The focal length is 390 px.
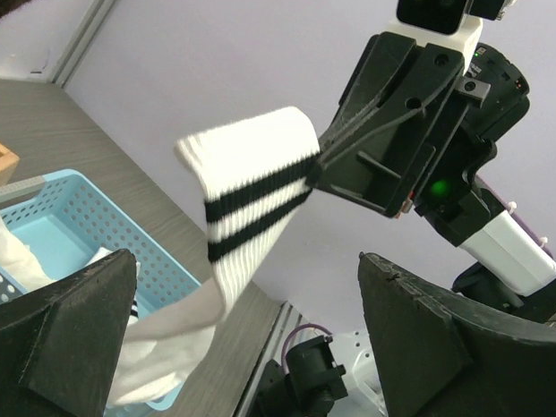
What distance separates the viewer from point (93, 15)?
0.789 meters

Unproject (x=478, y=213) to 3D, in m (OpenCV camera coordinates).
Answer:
(0.182, 0.005, 0.364)

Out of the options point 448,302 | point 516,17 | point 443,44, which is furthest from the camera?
point 516,17

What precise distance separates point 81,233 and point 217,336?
26.8cm

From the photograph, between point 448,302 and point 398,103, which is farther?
point 398,103

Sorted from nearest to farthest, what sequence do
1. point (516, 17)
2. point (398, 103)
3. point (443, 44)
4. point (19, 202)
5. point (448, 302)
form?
point (448, 302), point (398, 103), point (443, 44), point (19, 202), point (516, 17)

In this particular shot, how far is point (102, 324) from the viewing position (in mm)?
111

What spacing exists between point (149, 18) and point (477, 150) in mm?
721

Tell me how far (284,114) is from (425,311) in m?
0.106

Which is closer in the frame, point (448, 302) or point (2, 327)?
point (2, 327)

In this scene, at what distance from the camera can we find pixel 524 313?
428 mm

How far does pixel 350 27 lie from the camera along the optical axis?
0.726m

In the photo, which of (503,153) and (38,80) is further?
(38,80)

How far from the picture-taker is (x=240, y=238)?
15.6cm

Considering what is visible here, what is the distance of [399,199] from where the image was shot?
239 mm

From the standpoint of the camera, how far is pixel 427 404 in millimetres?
93

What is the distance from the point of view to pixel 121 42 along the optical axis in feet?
2.660

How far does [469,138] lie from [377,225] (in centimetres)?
48.9

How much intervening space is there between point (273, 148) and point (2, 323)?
0.113m

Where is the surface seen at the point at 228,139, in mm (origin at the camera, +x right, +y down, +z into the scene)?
(-19, -26, 146)

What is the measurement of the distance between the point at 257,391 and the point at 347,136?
513 mm

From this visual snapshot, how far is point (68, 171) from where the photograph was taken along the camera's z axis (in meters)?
0.513

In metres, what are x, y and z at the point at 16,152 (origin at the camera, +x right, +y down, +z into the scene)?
(-0.418, -0.090, 0.588)
